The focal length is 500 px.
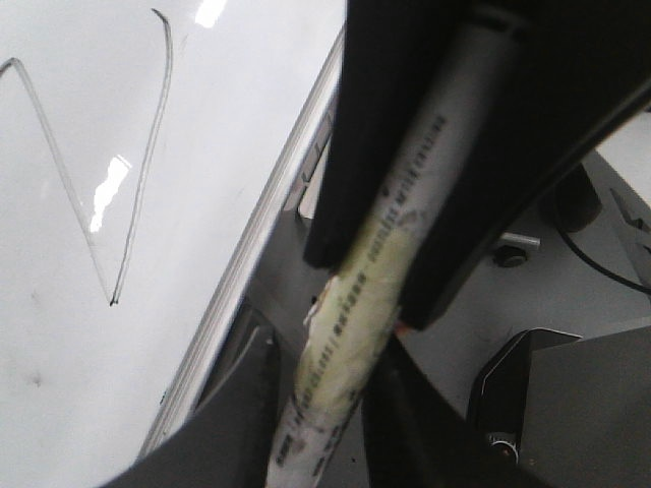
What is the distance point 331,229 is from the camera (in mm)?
98

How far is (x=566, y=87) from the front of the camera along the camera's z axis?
74 mm

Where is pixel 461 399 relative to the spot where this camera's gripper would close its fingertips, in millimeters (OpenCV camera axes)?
(285, 337, 948)

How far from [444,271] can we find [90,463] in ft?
0.875

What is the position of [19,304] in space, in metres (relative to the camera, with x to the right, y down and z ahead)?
(-0.161, 0.042, 0.265)

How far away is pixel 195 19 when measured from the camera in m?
0.354

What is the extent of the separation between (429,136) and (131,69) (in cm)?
28.7

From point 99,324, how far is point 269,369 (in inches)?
9.01

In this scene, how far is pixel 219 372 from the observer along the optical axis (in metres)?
0.330

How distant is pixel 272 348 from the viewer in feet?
0.330

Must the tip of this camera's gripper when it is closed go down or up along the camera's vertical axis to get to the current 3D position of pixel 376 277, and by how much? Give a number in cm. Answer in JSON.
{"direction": "up", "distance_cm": 2.3}

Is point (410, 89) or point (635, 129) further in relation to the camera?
point (635, 129)

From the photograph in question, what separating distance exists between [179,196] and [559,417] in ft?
2.198

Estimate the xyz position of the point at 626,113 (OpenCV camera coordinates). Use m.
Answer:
(0.043, -0.016, 0.073)

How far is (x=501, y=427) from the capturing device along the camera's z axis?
91.0 cm

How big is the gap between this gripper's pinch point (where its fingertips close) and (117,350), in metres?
0.216

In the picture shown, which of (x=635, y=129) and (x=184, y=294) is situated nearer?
(x=184, y=294)

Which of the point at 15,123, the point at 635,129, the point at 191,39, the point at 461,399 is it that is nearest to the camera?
the point at 15,123

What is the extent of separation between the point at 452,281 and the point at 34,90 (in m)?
0.281

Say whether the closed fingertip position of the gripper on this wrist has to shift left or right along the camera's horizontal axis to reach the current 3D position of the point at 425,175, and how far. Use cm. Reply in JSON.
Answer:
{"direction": "right", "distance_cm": 1.7}

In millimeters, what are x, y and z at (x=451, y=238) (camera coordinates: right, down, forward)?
(22, 3, 88)

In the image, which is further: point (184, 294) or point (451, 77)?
point (184, 294)

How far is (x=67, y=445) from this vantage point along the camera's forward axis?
0.270 m

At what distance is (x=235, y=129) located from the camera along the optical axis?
1.180ft

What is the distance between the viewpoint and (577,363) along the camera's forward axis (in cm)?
72.7

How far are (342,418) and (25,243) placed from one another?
0.241 meters

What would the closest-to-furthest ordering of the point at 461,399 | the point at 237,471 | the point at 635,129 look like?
the point at 237,471 → the point at 635,129 → the point at 461,399
